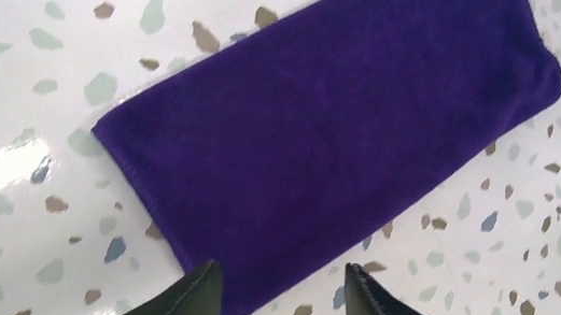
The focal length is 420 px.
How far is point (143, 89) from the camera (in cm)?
23.8
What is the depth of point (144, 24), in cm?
23.5
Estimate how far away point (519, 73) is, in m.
0.303
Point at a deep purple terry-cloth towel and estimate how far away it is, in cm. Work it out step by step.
Pixel: (269, 155)
Opposite edges: (289, 17), (411, 203)
Size in pixels = √((411 - 289)² + (203 - 17)²) = 222 px
True size ≈ 14.6 cm
Distance = focal length × true size / size in pixels = 420 × 14.6 / 222 = 27.6 cm
